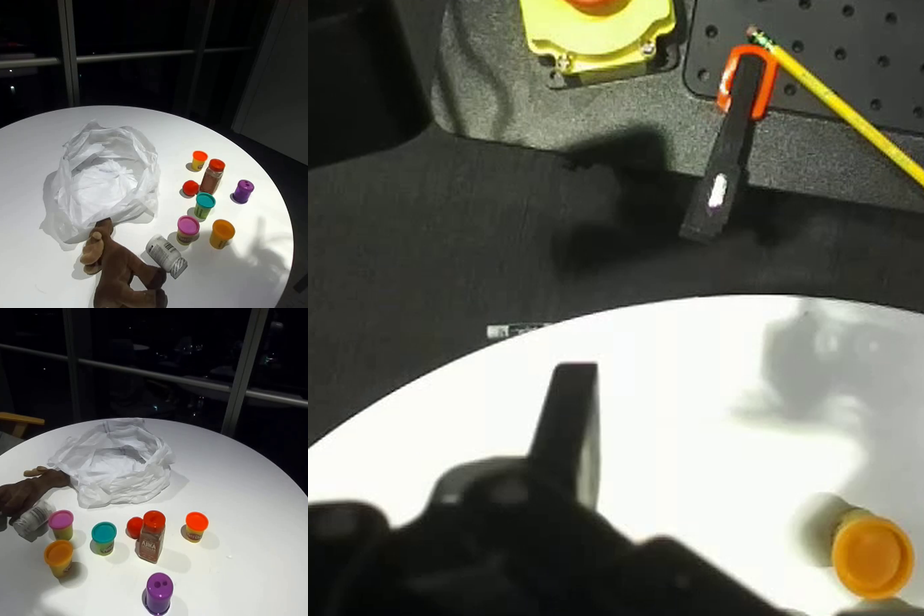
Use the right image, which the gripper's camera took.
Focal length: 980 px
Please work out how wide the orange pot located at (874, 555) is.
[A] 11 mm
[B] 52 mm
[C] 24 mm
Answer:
[B]
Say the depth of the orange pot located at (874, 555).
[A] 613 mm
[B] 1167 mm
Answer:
[A]
